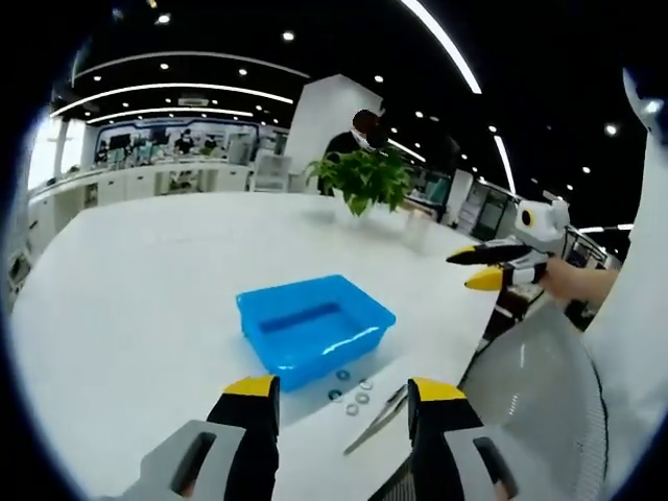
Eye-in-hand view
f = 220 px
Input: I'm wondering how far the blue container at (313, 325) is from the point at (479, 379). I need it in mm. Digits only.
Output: 265
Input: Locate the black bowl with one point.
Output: not in this picture
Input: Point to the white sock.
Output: not in the image
